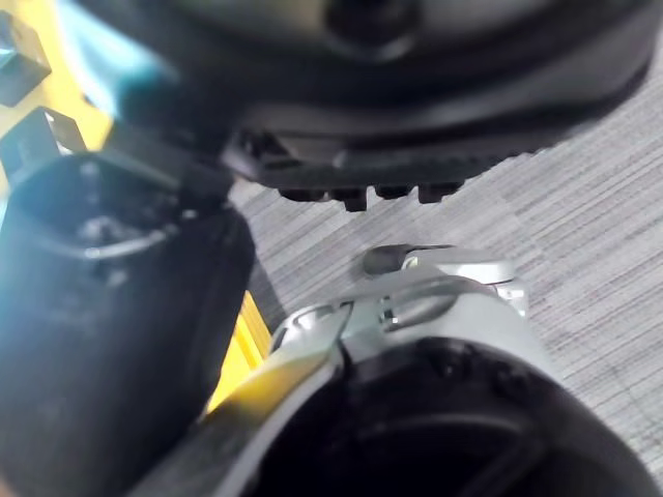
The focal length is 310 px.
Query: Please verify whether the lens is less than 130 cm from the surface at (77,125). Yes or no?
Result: Yes.
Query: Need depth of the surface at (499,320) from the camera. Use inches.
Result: 4.9 in.
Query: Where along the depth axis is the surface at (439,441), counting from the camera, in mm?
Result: 67 mm.
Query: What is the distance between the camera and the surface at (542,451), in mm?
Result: 64 mm.
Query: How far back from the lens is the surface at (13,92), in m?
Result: 0.531 m.
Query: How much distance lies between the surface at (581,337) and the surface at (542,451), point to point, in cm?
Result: 67.6 cm.
